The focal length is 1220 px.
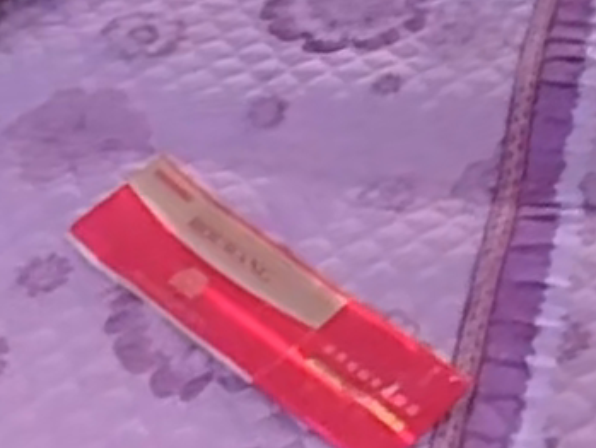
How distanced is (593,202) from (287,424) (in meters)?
0.270

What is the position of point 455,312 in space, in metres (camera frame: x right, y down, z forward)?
(0.098, 0.055, 0.755)

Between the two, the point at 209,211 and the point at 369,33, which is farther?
the point at 369,33

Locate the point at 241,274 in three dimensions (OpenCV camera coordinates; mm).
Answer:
(-36, 33, 794)

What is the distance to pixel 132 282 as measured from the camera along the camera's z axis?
79.7cm

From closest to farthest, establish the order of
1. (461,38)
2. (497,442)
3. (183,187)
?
(497,442) < (183,187) < (461,38)

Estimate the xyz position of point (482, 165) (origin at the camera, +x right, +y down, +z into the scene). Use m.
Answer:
(0.130, -0.042, 0.855)

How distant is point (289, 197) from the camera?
847mm

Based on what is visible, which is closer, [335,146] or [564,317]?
[564,317]

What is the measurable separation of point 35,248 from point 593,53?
1.386ft

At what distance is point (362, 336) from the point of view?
0.751m

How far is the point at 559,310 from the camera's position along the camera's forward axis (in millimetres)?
745

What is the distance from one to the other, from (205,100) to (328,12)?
0.137 metres

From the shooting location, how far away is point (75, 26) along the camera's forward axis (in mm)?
991

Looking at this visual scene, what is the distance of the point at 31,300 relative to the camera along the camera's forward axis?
0.806 m

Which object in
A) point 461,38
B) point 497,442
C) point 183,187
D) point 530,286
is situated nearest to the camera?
point 497,442

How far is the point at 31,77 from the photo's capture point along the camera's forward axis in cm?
95.2

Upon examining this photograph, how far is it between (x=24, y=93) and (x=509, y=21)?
1.226 ft

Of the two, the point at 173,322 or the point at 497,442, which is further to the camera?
the point at 173,322

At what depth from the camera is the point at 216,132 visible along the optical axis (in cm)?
90.5

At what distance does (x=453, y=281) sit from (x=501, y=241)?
0.144 ft

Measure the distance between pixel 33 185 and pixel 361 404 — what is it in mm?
303

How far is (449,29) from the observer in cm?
95.4
